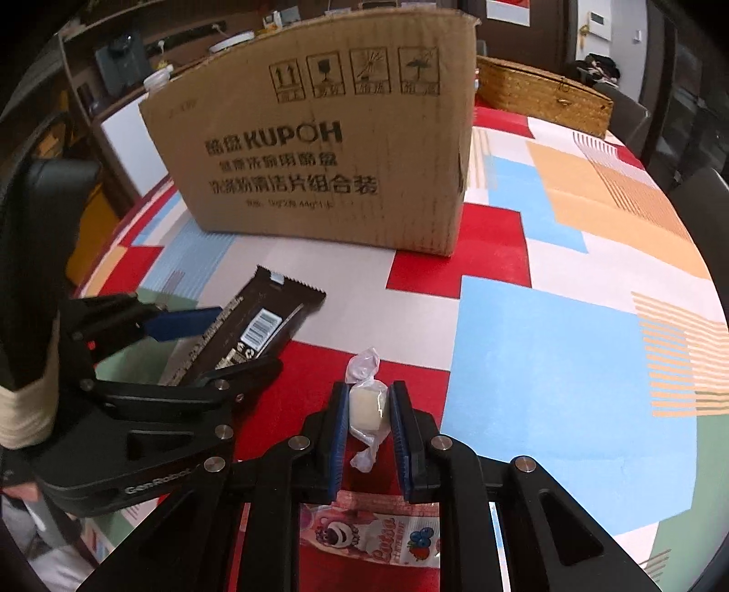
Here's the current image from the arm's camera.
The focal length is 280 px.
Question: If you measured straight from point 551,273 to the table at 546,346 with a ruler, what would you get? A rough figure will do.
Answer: 6 cm

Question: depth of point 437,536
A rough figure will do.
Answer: 9 cm

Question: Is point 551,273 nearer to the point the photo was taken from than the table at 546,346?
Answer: No

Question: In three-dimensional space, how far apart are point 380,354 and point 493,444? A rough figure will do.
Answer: 8 cm

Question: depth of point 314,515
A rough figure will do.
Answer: 10 cm

